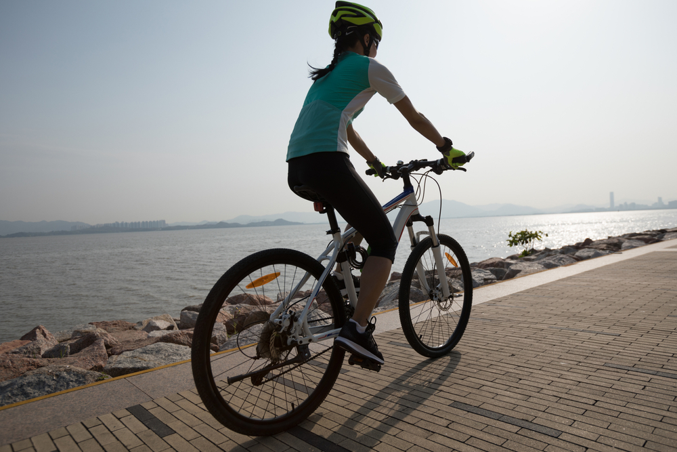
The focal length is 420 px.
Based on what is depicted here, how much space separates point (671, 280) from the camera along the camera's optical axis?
6.12 meters

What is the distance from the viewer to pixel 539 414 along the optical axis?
2.21 m

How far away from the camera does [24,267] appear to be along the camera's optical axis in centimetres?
3294

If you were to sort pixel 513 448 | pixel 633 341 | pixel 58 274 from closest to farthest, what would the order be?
pixel 513 448
pixel 633 341
pixel 58 274

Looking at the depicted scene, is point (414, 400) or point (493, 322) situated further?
point (493, 322)

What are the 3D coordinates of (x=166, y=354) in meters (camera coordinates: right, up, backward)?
(-1.50, -1.12, -3.71)

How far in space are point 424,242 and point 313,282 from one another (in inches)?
46.2

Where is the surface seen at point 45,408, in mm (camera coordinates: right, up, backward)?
(-1642, -1021, -2381)

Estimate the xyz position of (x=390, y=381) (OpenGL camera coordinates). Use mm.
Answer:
(341, -1011, -2756)

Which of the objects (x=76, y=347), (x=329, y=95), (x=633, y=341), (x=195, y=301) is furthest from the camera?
(x=195, y=301)

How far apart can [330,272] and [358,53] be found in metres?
1.32

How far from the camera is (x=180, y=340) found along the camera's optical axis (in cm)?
495

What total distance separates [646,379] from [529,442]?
1211mm

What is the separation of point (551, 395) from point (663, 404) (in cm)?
54

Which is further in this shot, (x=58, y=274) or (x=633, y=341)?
(x=58, y=274)

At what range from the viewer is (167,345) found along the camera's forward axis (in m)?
3.92

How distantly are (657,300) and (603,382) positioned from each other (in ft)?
9.91

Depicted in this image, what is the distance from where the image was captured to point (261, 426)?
2.10 meters

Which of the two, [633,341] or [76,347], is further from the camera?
[76,347]

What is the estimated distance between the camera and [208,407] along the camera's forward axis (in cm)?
194

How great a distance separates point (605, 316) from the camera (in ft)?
13.8

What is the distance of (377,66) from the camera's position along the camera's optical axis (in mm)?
2328

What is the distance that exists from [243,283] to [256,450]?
781mm
